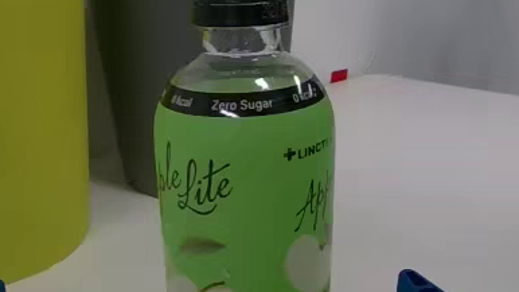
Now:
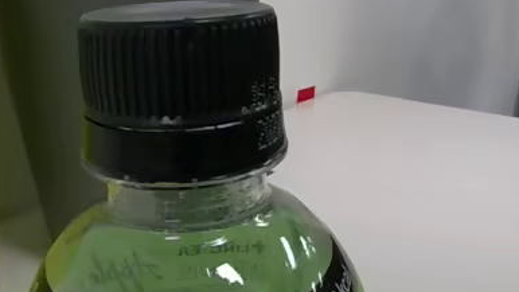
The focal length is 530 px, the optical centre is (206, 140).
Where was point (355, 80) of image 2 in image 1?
[387, 65]
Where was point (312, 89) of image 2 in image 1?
[345, 71]
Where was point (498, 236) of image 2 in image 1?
[493, 183]
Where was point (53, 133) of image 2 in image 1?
[134, 81]
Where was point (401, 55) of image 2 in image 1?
[432, 45]
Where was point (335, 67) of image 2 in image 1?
[368, 53]
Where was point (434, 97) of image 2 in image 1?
[464, 87]
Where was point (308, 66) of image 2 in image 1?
[343, 50]
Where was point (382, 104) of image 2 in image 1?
[409, 85]
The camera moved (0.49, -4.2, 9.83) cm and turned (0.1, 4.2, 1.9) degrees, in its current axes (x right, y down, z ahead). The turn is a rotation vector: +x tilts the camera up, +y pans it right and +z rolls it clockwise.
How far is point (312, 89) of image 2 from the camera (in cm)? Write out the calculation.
Match in image 1: (345, 71)
Lens distortion: small
With the camera's turn undone = (345, 71) rotated by (-0.1, -4.2, -1.9) degrees = (302, 69)
Shift in y = 69 - 89 = -20 px
Pixels from centre = 69 - 140 = -71 px
Depth = (focal length * move down - pixels from centre * move ahead) / shift = (530 * (-4.2) - (-71) * 9.83) / (-20) = (-2226 - (-697.93)) / (-20) = -1528.07 / (-20) = 76.4 cm
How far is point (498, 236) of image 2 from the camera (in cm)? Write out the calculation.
Match in image 1: (493, 183)
Lens distortion: small
With the camera's turn undone = (493, 183) rotated by (-0.1, -4.2, -1.9) degrees = (446, 174)
Shift in y = 174 - 236 = -62 px
Pixels from centre = 174 - 140 = 34 px
Depth = (focal length * move down - pixels from centre * move ahead) / shift = (530 * (-4.2) - 34 * 9.83) / (-62) = (-2226 - 334.22) / (-62) = -2560.22 / (-62) = 41.3 cm
